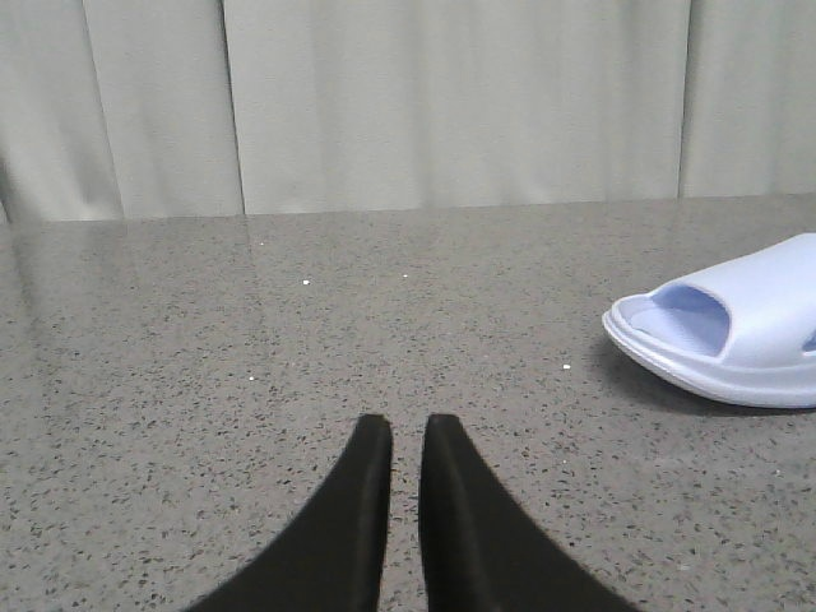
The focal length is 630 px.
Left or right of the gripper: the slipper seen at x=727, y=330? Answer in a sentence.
For the slipper seen at x=727, y=330, it's right.

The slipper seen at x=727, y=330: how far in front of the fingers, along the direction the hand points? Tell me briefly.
Estimated 175mm.

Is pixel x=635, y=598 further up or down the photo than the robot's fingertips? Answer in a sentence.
In the photo, pixel x=635, y=598 appears further down.

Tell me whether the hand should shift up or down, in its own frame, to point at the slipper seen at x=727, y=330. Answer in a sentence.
The gripper should go down.

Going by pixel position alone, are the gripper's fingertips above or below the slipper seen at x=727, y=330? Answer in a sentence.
The gripper's fingertips appear below the slipper seen at x=727, y=330 in the shot.

